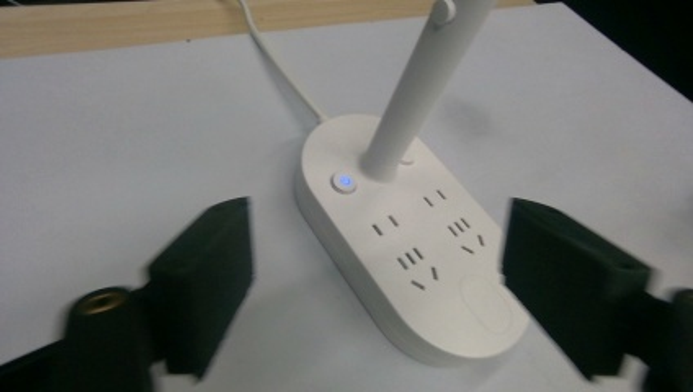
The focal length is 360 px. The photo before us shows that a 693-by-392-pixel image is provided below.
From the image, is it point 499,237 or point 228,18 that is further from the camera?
point 228,18

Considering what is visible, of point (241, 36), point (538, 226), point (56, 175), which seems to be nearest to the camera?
point (538, 226)

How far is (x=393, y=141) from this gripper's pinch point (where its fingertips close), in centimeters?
9.5

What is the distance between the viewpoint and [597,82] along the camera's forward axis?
17.55 inches

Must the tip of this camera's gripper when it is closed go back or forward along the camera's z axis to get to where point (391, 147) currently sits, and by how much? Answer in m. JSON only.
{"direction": "forward", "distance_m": 0.090}

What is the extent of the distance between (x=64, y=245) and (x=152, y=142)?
0.08 meters

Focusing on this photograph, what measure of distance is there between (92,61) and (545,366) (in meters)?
0.38

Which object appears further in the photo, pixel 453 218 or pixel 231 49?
pixel 231 49

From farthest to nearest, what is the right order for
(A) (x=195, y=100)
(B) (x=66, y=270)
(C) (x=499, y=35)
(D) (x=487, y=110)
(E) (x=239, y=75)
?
(C) (x=499, y=35)
(D) (x=487, y=110)
(E) (x=239, y=75)
(A) (x=195, y=100)
(B) (x=66, y=270)

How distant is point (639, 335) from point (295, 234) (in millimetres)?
182

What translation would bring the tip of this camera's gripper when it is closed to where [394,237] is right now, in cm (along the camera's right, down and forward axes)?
(1.8, 1.7, 9.3)

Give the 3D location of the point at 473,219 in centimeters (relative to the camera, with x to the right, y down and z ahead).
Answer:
(8.2, 1.5, 23.1)

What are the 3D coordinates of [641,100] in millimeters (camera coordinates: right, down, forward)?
(376, -122, 449)

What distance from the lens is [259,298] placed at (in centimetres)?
19.8

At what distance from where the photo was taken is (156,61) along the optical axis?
0.27 m

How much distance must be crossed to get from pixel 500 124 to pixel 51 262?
36.0cm

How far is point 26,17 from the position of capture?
0.27m

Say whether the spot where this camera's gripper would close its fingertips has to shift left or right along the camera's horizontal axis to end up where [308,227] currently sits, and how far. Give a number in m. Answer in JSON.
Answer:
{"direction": "left", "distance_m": 0.035}

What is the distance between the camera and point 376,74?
0.34m

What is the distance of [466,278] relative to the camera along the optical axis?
0.20 meters

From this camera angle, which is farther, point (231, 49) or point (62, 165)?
point (231, 49)

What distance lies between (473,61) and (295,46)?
203 millimetres

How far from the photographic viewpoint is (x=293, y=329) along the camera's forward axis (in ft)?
0.64

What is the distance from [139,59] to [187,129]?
79 millimetres

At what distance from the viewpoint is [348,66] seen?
333 mm

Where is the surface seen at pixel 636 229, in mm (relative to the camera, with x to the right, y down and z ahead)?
(259, 30, 314)

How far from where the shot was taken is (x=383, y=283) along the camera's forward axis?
0.620 ft
